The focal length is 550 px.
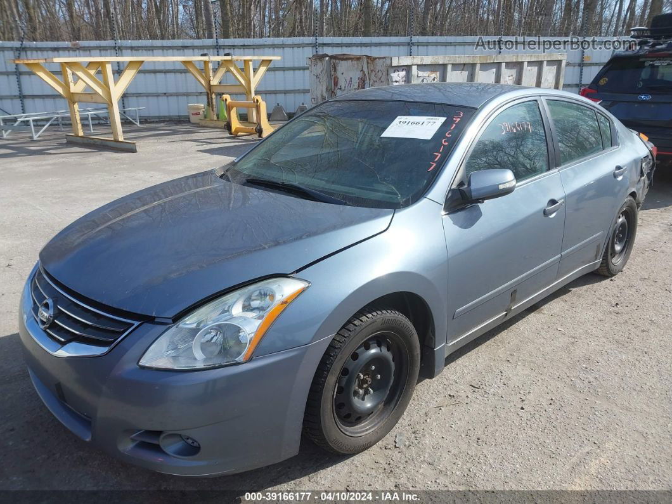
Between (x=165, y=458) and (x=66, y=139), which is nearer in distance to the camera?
(x=165, y=458)

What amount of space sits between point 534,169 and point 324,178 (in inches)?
53.6

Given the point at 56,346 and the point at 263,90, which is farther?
the point at 263,90

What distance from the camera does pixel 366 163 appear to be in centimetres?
311

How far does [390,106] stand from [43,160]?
9.10 m

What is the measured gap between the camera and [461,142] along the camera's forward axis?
3.00 metres

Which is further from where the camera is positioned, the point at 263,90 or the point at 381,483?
the point at 263,90

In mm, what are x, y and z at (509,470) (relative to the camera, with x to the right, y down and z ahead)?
(798, 1007, 2522)

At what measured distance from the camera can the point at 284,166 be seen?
3398mm

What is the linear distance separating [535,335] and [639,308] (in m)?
1.05

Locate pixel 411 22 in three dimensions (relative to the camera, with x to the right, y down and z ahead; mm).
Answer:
(2302, -6975, 16640)

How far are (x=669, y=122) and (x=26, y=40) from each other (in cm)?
2308

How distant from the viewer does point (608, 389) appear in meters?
3.16

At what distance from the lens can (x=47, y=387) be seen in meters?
2.39

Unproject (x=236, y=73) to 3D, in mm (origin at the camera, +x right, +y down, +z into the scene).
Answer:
(-2446, -4408, 13500)

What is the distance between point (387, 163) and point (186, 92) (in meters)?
14.5

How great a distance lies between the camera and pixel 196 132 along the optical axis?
13937mm

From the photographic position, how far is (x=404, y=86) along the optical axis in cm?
385

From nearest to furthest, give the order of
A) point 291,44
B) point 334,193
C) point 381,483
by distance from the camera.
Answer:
point 381,483, point 334,193, point 291,44

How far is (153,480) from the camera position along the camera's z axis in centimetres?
246

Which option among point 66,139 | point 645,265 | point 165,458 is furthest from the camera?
point 66,139

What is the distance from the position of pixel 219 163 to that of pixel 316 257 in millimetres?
7774

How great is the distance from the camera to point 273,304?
84.3 inches
